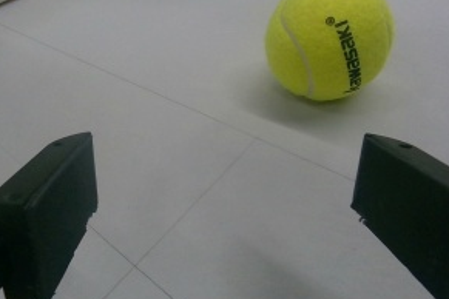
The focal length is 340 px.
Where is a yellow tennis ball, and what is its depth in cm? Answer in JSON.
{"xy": [329, 36], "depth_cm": 15.9}
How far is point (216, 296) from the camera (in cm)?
12.7
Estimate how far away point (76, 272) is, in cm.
14.1
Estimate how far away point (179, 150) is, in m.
0.187
